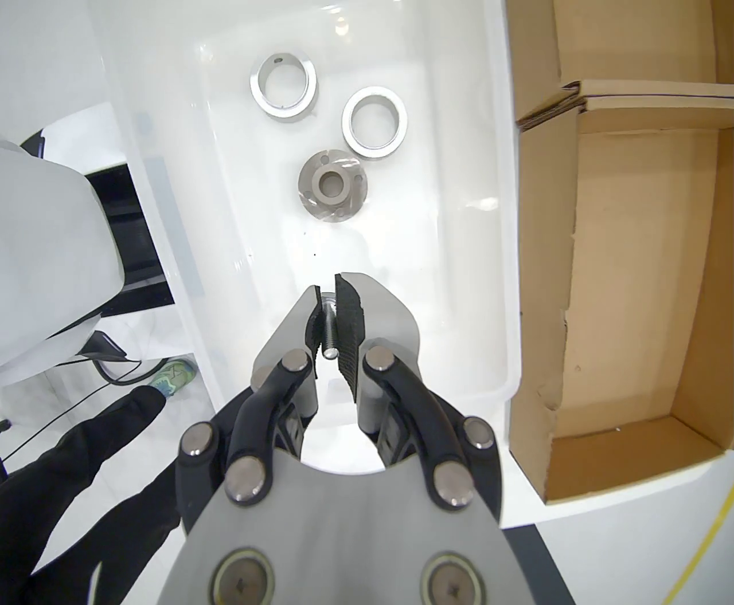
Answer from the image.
Which object has the greater depth, the bolt at pixel (327, 330) or the flange at pixel (332, 184)? Tell me briefly.
Answer: It would be the flange.
Which one is farther, camera-wise: the spot at (172, 428) or the spot at (449, 234)? Tell me briefly.
Answer: I'd go with the spot at (172, 428).
what is distance of the spot at (174, 129) to the camera
In inches, please. Tell me briefly.
Answer: I'd estimate 8.6 in.
